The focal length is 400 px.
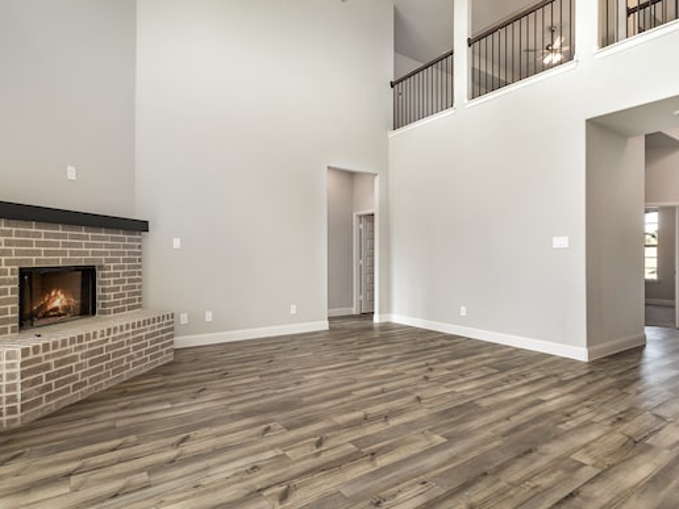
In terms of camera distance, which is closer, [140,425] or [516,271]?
[140,425]

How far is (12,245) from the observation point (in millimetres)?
3097

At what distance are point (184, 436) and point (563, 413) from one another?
8.44ft

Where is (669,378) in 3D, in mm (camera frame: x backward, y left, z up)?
(-3588, -3025, -1136)

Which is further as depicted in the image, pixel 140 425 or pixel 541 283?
pixel 541 283

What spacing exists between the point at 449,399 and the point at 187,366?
102 inches

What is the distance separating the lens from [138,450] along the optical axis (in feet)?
7.41

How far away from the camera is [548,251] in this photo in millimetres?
4520

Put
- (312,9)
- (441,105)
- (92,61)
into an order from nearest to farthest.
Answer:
1. (92,61)
2. (312,9)
3. (441,105)

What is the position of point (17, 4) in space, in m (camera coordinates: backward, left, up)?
(-3.28, 2.61, 2.02)

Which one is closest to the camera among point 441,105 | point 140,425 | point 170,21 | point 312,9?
point 140,425

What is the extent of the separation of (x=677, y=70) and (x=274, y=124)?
4.37m

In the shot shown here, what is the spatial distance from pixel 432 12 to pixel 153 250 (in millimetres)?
6135

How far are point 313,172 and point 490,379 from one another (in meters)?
3.74

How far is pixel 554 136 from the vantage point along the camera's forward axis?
14.6 feet

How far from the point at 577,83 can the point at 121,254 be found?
17.1 ft

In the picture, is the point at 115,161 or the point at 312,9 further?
the point at 312,9

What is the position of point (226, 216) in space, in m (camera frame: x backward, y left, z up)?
(-5.14, 1.45, 0.49)

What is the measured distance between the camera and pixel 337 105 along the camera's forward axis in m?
6.18

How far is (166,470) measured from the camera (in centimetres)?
204

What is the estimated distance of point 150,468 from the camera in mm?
2053

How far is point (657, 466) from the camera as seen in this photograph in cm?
206

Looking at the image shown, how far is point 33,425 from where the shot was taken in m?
2.63
